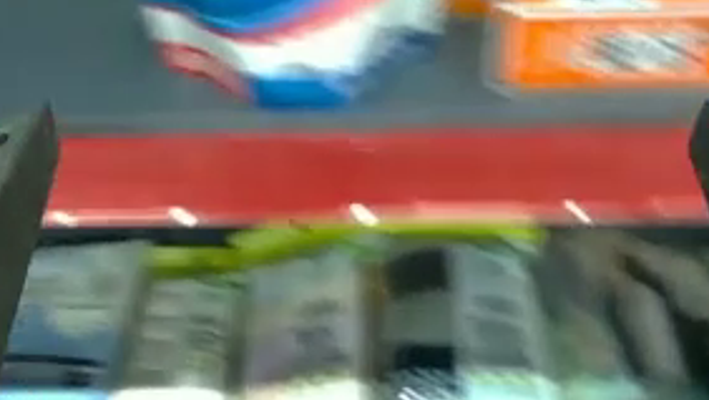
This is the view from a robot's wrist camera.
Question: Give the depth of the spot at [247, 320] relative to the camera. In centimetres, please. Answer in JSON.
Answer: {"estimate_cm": 73.2}

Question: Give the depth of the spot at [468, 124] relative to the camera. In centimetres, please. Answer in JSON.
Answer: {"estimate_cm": 35.0}

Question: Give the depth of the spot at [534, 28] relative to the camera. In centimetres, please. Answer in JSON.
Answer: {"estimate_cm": 33.9}

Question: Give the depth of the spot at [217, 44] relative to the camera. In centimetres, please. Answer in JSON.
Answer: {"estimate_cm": 34.1}

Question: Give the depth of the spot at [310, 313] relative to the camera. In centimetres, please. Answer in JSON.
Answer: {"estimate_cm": 69.7}

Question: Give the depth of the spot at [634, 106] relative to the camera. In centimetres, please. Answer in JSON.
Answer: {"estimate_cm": 35.7}

